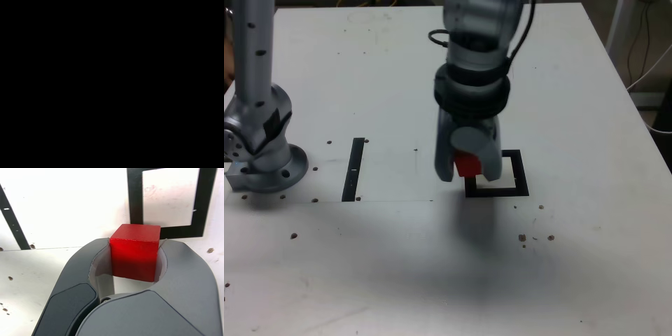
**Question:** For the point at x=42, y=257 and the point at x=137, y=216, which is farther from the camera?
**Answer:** The point at x=42, y=257.

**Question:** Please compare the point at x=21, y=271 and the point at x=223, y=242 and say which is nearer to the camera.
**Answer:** The point at x=223, y=242.

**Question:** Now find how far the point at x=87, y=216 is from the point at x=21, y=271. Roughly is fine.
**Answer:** Around 18 cm.

